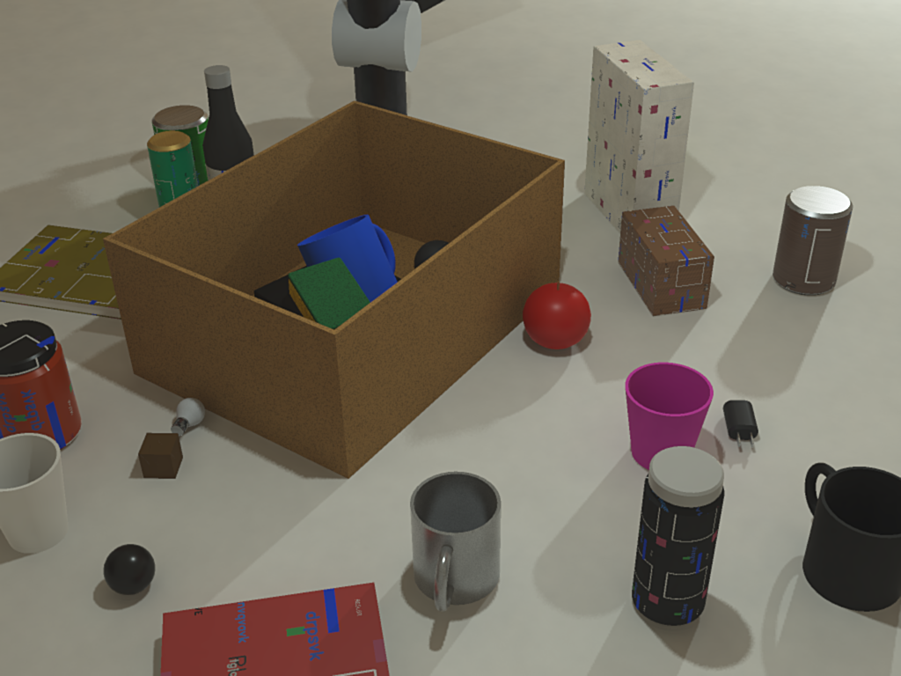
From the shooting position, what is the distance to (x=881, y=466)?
106.9 centimetres

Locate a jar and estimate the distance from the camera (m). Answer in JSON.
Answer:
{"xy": [677, 534], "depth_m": 0.848}

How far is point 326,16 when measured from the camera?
6.929 feet

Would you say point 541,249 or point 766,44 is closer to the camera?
point 541,249

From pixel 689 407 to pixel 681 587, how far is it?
0.792ft

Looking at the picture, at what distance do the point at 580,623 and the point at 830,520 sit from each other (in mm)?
220

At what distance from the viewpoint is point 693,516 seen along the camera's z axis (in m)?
0.836

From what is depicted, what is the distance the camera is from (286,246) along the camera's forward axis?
1347mm

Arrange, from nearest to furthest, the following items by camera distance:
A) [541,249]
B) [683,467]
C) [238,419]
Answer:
[683,467] → [238,419] → [541,249]

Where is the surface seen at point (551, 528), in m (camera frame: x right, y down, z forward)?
(0.092, 0.173, 1.008)

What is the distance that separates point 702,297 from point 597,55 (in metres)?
0.346

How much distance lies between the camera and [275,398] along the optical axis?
1.069m

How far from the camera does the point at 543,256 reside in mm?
1266

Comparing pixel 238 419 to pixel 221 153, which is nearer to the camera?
pixel 238 419

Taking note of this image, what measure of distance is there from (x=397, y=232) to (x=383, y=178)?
0.076 m

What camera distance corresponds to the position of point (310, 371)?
101.5 centimetres

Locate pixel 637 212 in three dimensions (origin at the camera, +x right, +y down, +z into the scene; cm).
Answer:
(22.4, -15.0, 133.1)

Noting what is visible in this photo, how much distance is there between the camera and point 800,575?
0.958 m
